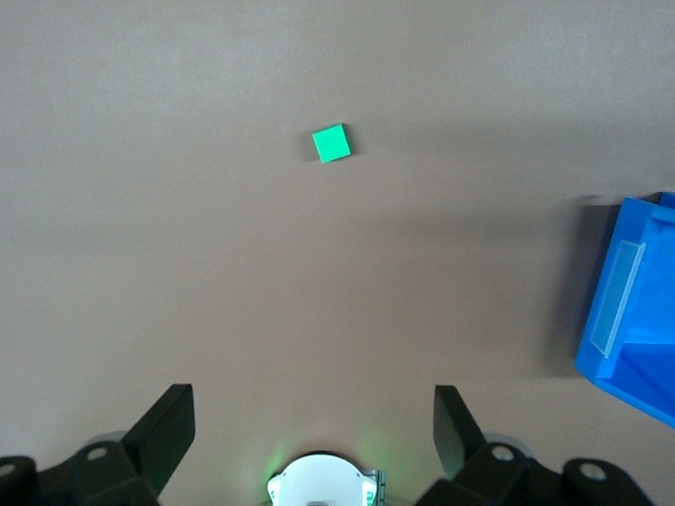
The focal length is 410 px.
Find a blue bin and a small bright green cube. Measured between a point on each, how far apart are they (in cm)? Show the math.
Blue bin: pixel (638, 347), depth ≈ 58.0 cm
Small bright green cube: pixel (331, 142), depth ≈ 46.3 cm
Offset across the image ≈ 50.9 cm
Depth offset = 58.0 − 46.3 = 11.7 cm
Total distance = √(offset across the image² + depth offset²) = √(50.9² + 11.7²) = 52.2 cm
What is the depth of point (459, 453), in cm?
11.8
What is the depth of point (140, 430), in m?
0.117
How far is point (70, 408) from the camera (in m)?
0.658
